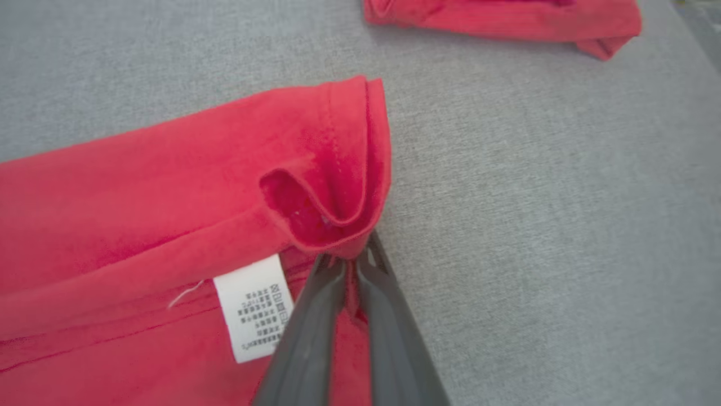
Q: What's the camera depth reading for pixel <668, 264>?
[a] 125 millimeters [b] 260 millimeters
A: a
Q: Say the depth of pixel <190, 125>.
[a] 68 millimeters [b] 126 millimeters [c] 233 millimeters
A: b
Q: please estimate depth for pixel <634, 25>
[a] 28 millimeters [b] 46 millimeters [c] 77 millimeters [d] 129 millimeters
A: d
